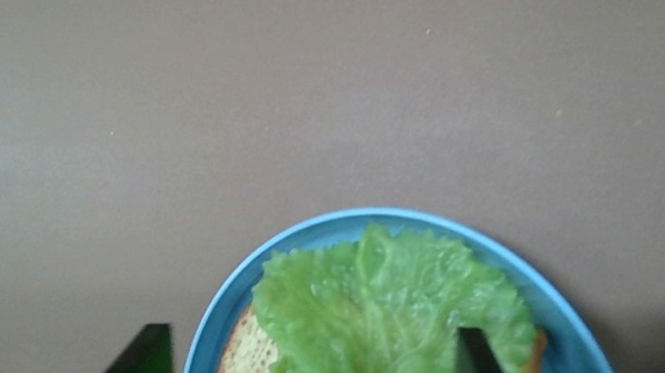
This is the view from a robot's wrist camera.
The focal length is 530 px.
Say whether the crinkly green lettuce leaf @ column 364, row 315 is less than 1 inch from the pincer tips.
nope
